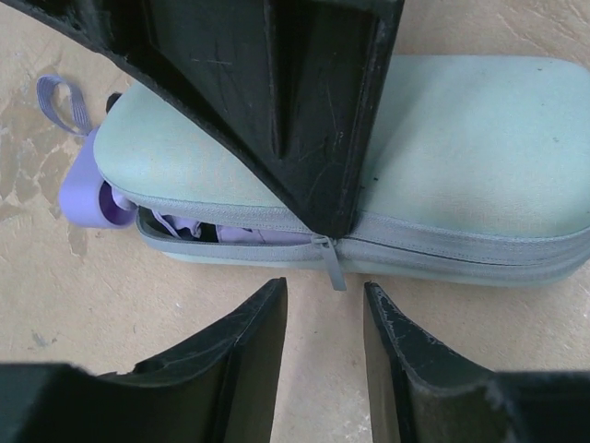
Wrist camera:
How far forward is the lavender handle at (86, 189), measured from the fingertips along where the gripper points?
42 millimeters.
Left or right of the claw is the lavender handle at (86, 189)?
Left.
